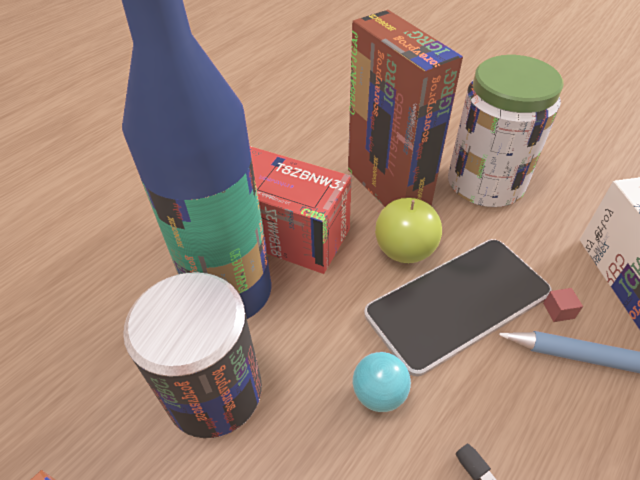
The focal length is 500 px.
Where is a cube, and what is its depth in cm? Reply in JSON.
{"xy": [562, 305], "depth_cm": 41.2}
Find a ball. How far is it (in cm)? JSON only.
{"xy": [381, 382], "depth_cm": 34.8}
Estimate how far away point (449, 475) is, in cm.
34.5
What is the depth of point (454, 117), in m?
0.619
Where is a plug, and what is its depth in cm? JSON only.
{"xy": [474, 463], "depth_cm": 33.9}
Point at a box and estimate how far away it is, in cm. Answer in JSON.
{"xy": [399, 107], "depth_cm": 42.1}
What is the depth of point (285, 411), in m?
0.378
